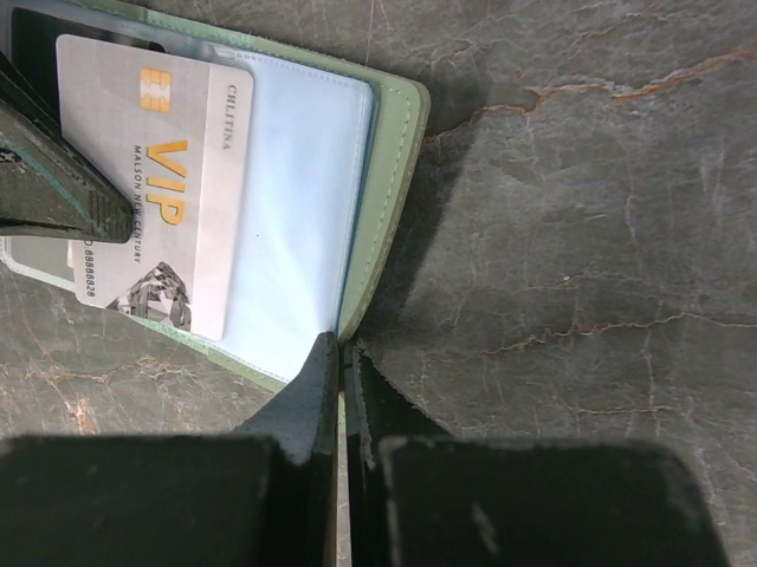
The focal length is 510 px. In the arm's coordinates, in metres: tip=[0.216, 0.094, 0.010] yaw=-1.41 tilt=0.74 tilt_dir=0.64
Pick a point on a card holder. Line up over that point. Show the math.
Card holder: at (338, 117)
Spot straight below the gripper: (352, 335)
Error right in the picture ≈ 0.003 m
Error up in the picture ≈ 0.062 m
Picture right, in the arm's axes = (cos(yaw), sin(yaw)) = (cos(-1.41), sin(-1.41)) = (0.160, -0.987)
Picture up, in the arm's axes = (-sin(yaw), cos(yaw)) = (0.987, 0.160)
Move = error right × picture right + error up × picture up = 0.003 × (0.160, -0.987) + 0.062 × (0.987, 0.160) = (0.062, 0.007) m
New position = tip + move = (0.216, 0.094) + (0.062, 0.007) = (0.278, 0.101) m
Length of the move = √(0.062² + 0.007²) = 0.062 m
Lined up already (within 0.02 m)? 0.062 ≥ 0.02, so no
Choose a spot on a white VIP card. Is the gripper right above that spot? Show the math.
White VIP card: at (154, 106)
Spot straight below the gripper: (352, 335)
Error right in the picture ≈ -0.053 m
Error up in the picture ≈ 0.066 m
Picture right, in the arm's axes = (cos(yaw), sin(yaw)) = (cos(-1.41), sin(-1.41)) = (0.160, -0.987)
Picture up, in the arm's axes = (-sin(yaw), cos(yaw)) = (0.987, 0.160)
Move = error right × picture right + error up × picture up = -0.053 × (0.160, -0.987) + 0.066 × (0.987, 0.160) = (0.057, 0.063) m
New position = tip + move = (0.216, 0.094) + (0.057, 0.063) = (0.273, 0.157) m
Length of the move = √(0.057² + 0.063²) = 0.085 m
Lined up (within 0.02 m)? 0.085 ≥ 0.02, so no
